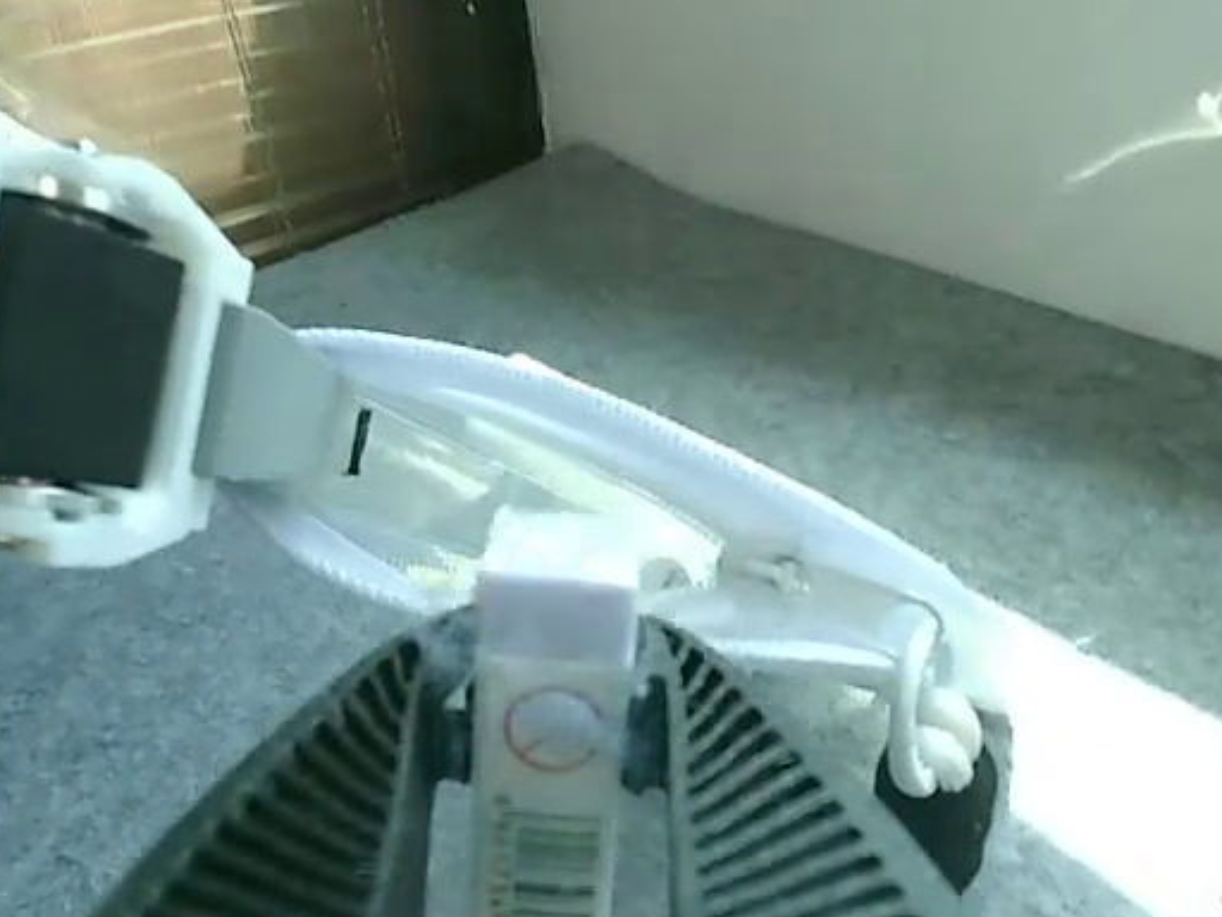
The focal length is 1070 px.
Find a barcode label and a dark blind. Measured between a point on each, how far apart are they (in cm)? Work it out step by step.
Barcode label: at (550, 911), depth ≈ 12.4 cm
Dark blind: at (223, 32), depth ≈ 63.4 cm
Difference across the image ≈ 36.6 cm
Depth difference = 63.4 - 12.4 = 51.0 cm
Distance = sqrt(difference across the image^2 + depth difference^2) = sqrt(36.6^2 + 51.0^2) = 62.8 cm
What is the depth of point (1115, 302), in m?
0.477
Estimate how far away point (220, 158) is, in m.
0.658
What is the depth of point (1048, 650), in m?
0.330
